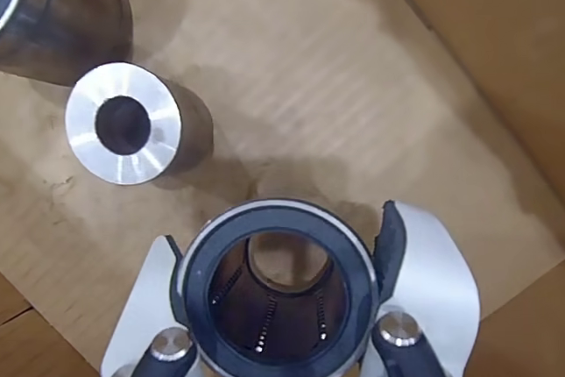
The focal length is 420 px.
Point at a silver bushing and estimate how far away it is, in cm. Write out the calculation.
Location: (123, 123)
Opposite edges: (122, 62), (152, 179)
Span in pixels = √((152 − 122)² + (179 − 62)²) = 121 px
True span ≈ 3.6 cm
Distance from the camera = focal length × true span / span in pixels = 420 × 3.6 / 121 = 12.5 cm
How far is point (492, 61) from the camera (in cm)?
14.4
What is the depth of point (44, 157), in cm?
18.4
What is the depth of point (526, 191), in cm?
17.4
